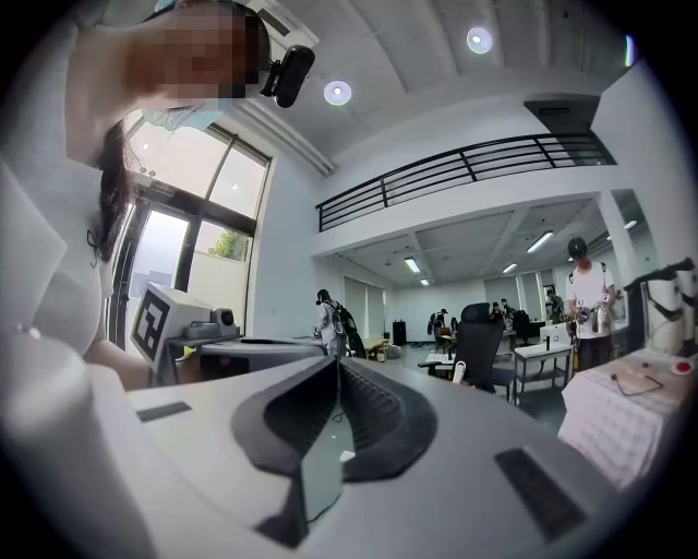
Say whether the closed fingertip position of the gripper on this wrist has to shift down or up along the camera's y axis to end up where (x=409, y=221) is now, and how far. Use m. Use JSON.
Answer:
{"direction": "up", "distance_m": 0.925}

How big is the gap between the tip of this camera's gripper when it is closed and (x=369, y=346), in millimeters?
3703

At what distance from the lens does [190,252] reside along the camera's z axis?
5.716ft

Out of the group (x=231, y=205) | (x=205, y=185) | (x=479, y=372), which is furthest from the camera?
(x=231, y=205)

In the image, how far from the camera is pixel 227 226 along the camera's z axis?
7.337 ft

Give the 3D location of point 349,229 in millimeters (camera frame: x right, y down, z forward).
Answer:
(135, -897, 2953)

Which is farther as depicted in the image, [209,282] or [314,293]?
[314,293]

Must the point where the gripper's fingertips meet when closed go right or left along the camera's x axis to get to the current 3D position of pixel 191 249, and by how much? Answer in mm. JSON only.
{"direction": "left", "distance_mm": 2033}

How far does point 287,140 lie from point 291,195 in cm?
129.5

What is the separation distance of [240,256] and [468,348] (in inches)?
128.04

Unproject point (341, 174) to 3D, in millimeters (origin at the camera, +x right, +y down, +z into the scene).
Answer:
(-5, -2496, 3552)

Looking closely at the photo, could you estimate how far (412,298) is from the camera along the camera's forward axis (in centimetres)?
597.0

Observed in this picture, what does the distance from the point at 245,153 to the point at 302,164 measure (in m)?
1.362

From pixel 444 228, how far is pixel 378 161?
76.24 inches

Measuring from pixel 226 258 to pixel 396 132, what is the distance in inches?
165.20

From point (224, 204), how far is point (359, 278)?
3762mm

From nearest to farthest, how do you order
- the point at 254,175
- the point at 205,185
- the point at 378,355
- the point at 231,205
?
the point at 205,185 < the point at 231,205 < the point at 254,175 < the point at 378,355

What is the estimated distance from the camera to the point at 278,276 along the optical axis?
267.7cm

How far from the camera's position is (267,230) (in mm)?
2610

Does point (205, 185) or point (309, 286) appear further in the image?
point (309, 286)

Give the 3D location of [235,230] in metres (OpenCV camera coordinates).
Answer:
(-1.750, -0.781, 2.368)

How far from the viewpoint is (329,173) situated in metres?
3.809

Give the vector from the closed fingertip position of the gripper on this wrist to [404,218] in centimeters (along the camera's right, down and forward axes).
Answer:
(96.2, -97.5, 226.5)

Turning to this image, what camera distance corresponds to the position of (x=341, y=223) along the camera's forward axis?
329.6 centimetres

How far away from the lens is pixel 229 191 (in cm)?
233.3

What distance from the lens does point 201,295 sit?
6.266 feet

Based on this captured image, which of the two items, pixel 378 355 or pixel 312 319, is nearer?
pixel 312 319
